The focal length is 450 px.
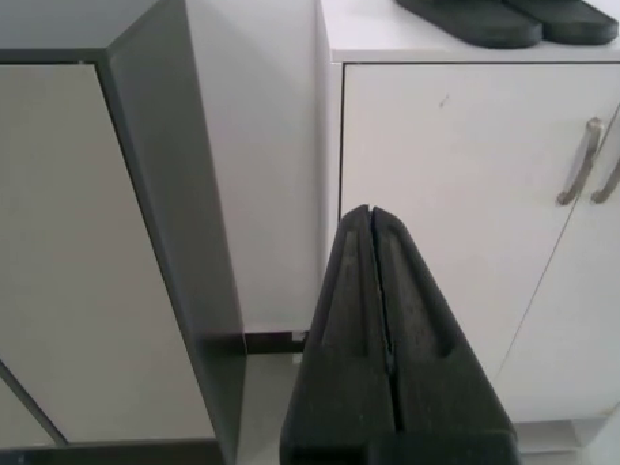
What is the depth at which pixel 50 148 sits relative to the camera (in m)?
0.389

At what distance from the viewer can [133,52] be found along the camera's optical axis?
1.332ft

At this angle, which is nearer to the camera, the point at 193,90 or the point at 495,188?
the point at 495,188

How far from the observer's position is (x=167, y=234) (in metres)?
0.486

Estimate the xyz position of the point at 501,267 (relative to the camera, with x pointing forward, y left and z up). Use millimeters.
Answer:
(490, -215, -39)

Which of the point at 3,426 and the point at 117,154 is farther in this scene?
the point at 3,426

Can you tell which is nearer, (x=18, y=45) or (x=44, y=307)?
(x=18, y=45)

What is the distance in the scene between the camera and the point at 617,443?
2.685 feet

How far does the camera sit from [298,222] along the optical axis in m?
0.793

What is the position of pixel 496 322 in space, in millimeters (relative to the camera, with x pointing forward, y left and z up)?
(555, -239, -116)

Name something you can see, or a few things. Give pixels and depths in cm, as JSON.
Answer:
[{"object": "door handles", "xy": [592, 147], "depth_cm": 40.5}]

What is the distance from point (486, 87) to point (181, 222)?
364 millimetres

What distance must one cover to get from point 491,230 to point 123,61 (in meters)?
0.381

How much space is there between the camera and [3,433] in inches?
26.71

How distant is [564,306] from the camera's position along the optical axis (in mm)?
542

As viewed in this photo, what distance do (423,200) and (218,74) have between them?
0.367 m

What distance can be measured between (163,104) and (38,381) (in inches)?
16.02

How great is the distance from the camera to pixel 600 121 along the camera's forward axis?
396mm
